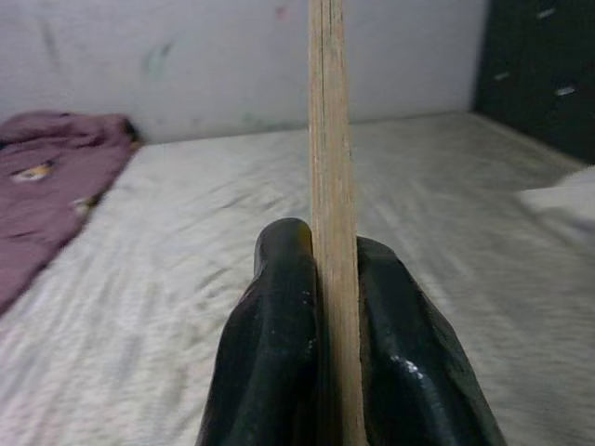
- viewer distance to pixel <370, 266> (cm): 7.7
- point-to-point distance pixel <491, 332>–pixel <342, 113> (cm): 55.6
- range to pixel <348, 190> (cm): 8.3
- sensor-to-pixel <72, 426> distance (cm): 46.5
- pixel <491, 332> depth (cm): 54.2
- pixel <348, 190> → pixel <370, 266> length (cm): 1.8
